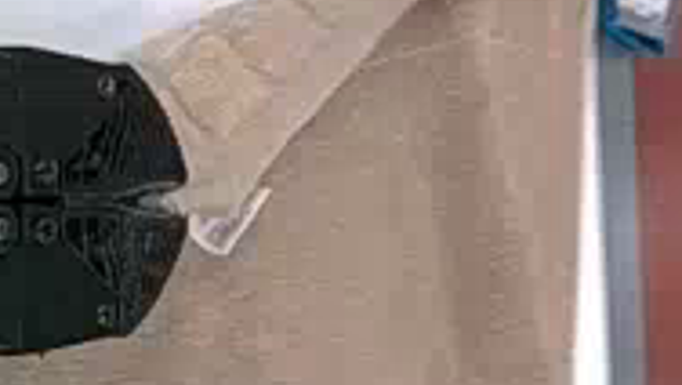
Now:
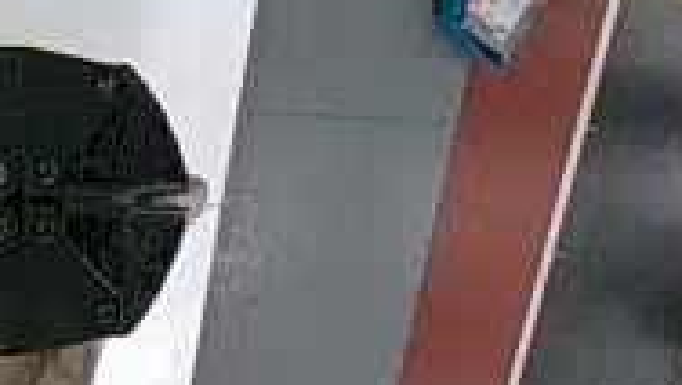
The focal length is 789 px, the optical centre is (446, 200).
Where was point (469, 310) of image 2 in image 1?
out of view
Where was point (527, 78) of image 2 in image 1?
out of view
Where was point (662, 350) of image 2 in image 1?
out of view
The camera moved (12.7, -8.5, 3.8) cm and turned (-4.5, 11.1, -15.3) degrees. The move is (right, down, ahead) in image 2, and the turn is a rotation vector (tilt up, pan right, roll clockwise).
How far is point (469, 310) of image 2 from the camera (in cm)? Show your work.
Same point in image 1: out of view, so can't triangulate
Depth ≈ 264.1 cm
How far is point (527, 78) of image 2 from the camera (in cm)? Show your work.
Same point in image 1: out of view, so can't triangulate
Depth ≈ 249.3 cm
